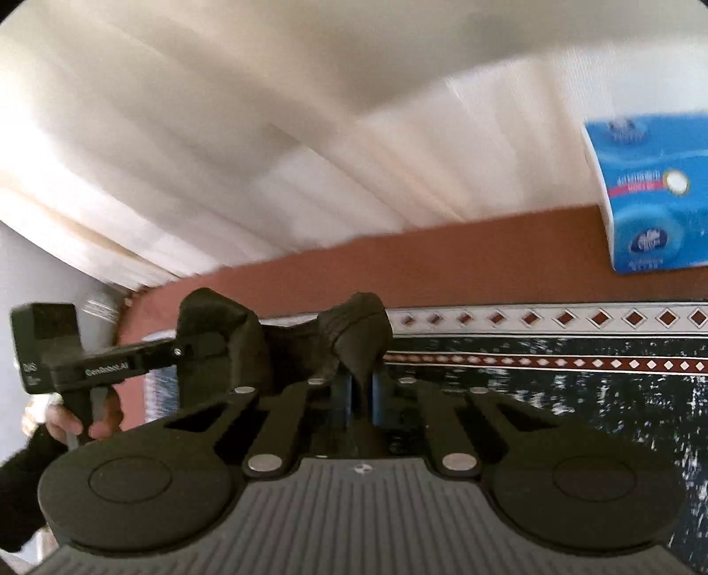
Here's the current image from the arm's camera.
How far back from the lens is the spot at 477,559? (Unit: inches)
1.3 inches.
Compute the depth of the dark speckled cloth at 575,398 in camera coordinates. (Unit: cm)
15.7 centimetres.
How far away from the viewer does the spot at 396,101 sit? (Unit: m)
0.241 metres.
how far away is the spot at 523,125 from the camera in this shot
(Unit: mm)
223 millimetres.
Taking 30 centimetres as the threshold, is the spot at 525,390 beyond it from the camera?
No.
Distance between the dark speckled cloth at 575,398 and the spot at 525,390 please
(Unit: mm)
33 millimetres.
